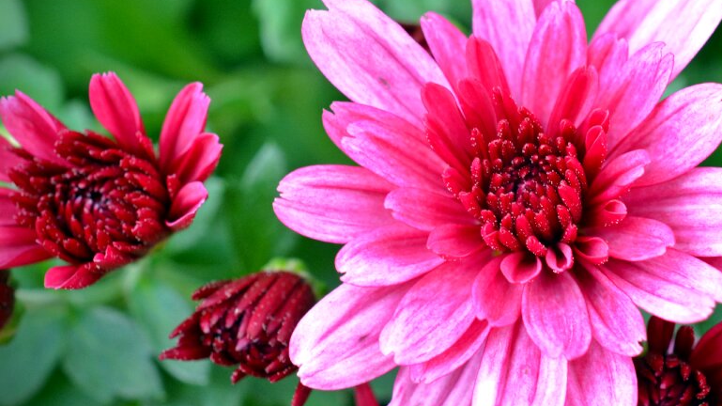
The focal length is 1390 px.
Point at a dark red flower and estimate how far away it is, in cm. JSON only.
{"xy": [246, 325], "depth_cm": 15.4}
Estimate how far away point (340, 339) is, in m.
0.148
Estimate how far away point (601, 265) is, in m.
0.149
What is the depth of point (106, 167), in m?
0.160
